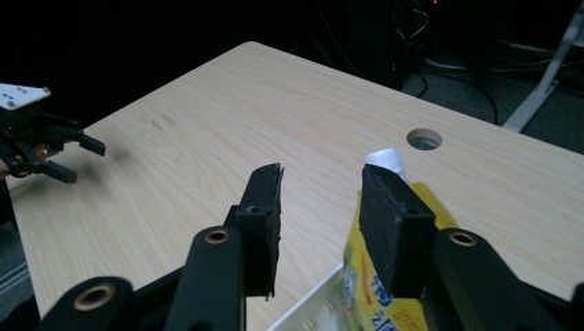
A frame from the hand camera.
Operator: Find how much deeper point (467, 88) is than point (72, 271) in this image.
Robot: With point (72, 271) set to zero depth, point (467, 88) sits at 114.1 cm.
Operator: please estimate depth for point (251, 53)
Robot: The camera is separated from point (251, 53) by 72.5 cm.
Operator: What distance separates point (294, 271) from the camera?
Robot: Looking through the camera, point (294, 271) is about 33.6 cm away.
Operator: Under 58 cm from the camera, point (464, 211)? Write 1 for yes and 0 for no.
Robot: 1
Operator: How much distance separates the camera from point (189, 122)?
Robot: In this image, the depth of point (189, 122) is roughly 57.3 cm.
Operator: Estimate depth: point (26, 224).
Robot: Looking through the camera, point (26, 224) is about 46.0 cm away.
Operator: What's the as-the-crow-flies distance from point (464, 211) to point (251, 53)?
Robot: Straight-line distance, point (464, 211) to point (251, 53): 58.3 cm.
